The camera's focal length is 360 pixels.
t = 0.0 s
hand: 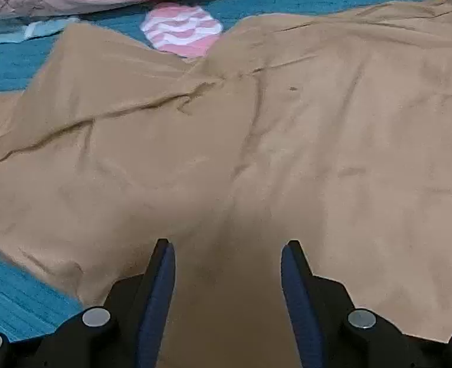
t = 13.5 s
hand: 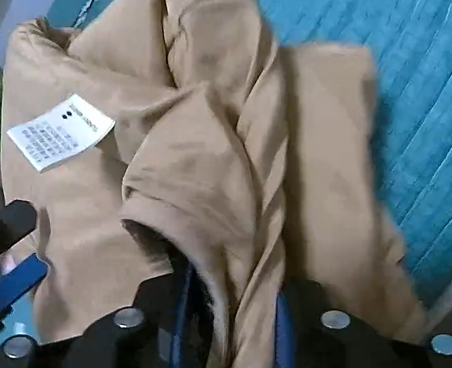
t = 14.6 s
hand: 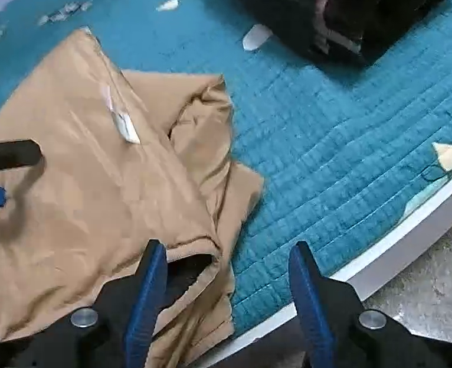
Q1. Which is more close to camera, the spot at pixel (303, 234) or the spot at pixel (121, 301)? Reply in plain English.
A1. The spot at pixel (121, 301), by the look of it.

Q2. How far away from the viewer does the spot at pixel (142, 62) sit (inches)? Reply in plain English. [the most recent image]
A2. Somewhere near 17.6 inches.

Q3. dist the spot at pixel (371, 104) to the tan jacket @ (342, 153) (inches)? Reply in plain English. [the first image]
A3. Somewhere around 1.6 inches.

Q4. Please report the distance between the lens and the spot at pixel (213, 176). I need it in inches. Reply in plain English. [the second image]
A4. About 4.3 inches from the camera.

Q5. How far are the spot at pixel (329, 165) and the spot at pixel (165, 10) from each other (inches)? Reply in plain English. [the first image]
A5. I get 9.0 inches.

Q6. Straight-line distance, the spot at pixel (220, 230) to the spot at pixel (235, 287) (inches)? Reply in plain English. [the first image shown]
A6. ~1.1 inches

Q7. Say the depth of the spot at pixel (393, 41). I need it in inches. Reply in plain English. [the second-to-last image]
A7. The camera is 6.7 inches from the spot at pixel (393, 41).

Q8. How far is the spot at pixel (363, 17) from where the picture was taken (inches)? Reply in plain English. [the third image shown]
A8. Close to 11.9 inches.

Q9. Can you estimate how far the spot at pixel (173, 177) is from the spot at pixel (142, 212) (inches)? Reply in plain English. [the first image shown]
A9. Looks like 0.9 inches.

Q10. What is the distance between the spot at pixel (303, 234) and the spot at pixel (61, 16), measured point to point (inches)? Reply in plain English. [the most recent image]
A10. 27.1 inches or so.

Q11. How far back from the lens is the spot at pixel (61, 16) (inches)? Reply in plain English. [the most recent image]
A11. Looks like 25.9 inches.

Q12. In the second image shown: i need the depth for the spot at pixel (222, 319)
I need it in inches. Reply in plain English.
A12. I'd say 3.7 inches.

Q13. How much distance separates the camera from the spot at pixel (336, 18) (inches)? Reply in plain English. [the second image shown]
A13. 7.8 inches.

